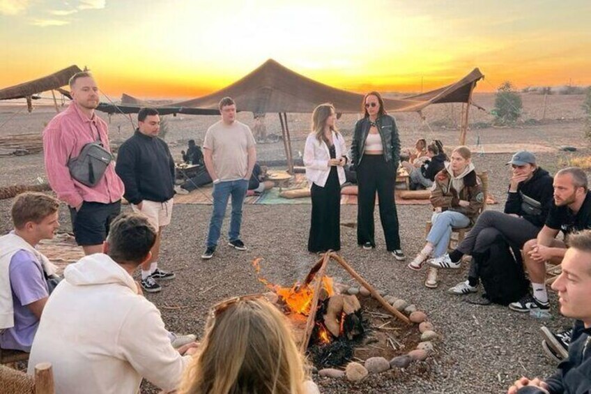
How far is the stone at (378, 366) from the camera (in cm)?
306.4
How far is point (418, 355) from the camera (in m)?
3.18
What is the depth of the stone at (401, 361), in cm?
311.1
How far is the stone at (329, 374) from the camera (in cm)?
299.6
